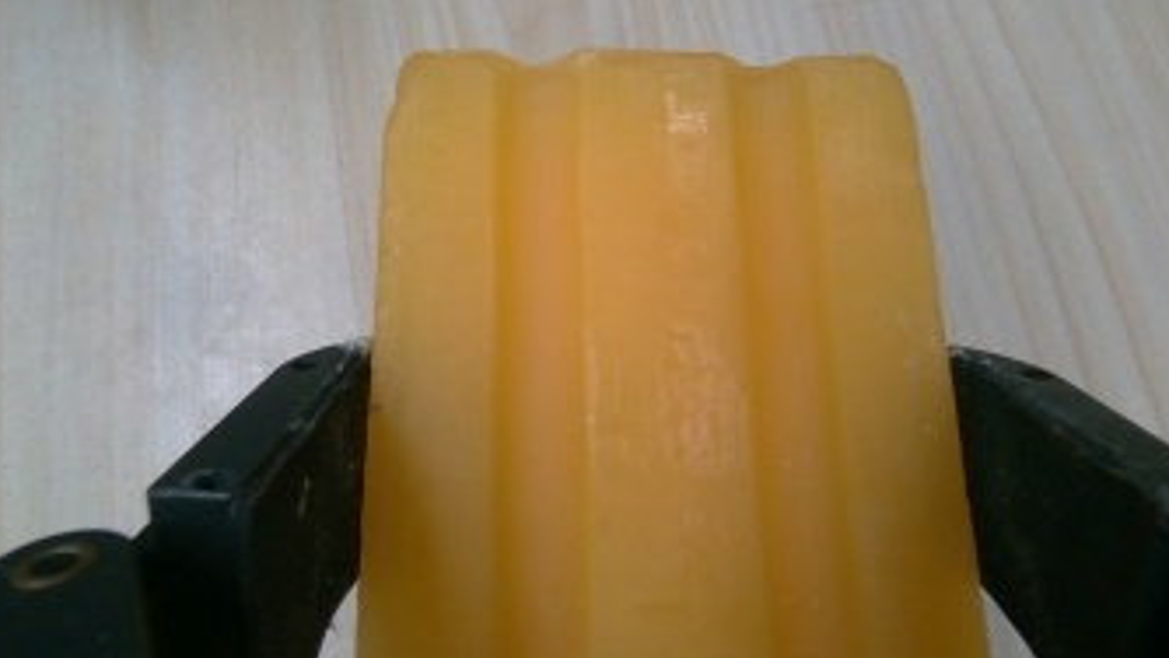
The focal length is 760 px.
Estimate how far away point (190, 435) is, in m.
0.174
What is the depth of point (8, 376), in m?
0.176
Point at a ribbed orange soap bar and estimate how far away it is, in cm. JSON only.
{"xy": [670, 572], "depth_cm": 7.7}
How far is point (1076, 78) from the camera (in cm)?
20.4
